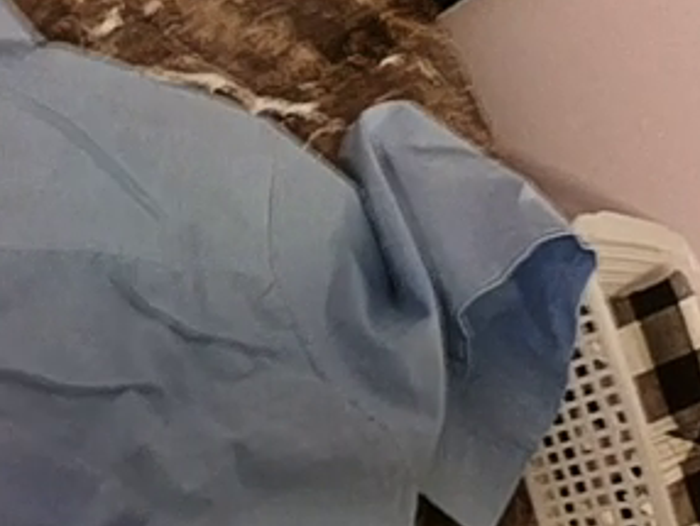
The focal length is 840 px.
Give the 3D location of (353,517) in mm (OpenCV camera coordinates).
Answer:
(2, 116, 373)

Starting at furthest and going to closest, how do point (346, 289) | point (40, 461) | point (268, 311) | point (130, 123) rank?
point (346, 289) → point (268, 311) → point (130, 123) → point (40, 461)

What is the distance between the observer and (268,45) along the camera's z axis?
504 mm

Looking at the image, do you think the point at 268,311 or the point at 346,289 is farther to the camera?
the point at 346,289

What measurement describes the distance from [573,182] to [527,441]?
1.114ft

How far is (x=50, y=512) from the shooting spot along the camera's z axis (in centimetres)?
26.9

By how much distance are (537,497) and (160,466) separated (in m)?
0.27

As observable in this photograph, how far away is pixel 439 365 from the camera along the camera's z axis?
16.89 inches

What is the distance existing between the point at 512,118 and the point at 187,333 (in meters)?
0.49

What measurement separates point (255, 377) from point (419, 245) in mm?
128

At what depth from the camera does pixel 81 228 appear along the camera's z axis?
34.0 cm

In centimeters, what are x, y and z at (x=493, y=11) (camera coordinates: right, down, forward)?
(13.6, -23.9, 76.7)

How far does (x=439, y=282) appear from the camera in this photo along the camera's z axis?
445mm

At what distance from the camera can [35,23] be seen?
372mm

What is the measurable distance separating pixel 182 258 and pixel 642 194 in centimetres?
46.2

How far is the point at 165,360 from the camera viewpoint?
34.5cm

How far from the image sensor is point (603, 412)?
44.8 cm

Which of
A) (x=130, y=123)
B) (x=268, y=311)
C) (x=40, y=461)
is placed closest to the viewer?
(x=40, y=461)

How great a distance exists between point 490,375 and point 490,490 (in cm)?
6.3

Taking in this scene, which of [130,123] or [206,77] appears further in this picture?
[206,77]

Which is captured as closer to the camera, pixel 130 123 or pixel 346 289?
pixel 130 123

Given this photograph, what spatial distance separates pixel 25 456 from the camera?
27.1cm

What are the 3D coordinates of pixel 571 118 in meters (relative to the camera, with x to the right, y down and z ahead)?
(0.197, -0.131, 0.730)
